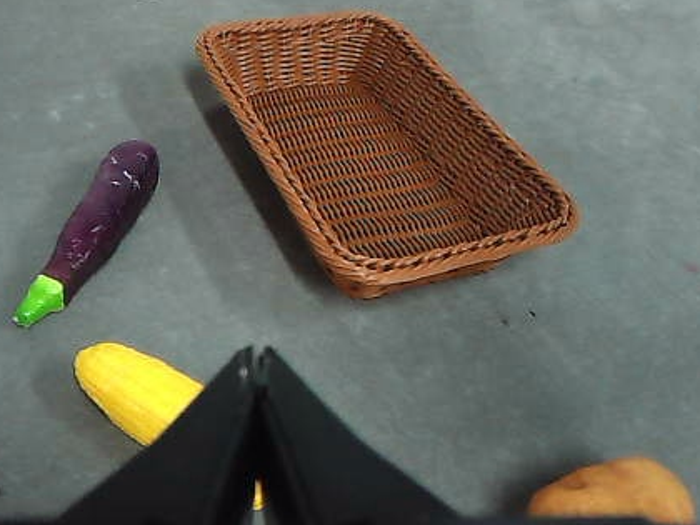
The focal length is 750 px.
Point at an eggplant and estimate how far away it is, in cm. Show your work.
Pixel: (90, 229)
Edges: (65, 223), (113, 252)
Span in the image = √((113 - 65)² + (252 - 223)²) = 56 px
True span ≈ 3.6 cm
Depth = focal length × true span / span in the image = 750 × 3.6 / 56 = 48.2 cm
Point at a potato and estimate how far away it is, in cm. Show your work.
Pixel: (614, 492)
Edges: (548, 484), (688, 493)
Span in the image = √((688 - 548)² + (493 - 484)²) = 140 px
True span ≈ 7.4 cm
Depth = focal length × true span / span in the image = 750 × 7.4 / 140 = 39.6 cm
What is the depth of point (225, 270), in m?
0.523
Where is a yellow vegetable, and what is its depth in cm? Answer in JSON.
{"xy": [144, 392], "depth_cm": 40.0}
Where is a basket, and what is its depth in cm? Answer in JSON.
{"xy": [385, 150], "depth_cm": 63.5}
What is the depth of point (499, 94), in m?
0.738
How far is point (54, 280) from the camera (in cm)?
46.1
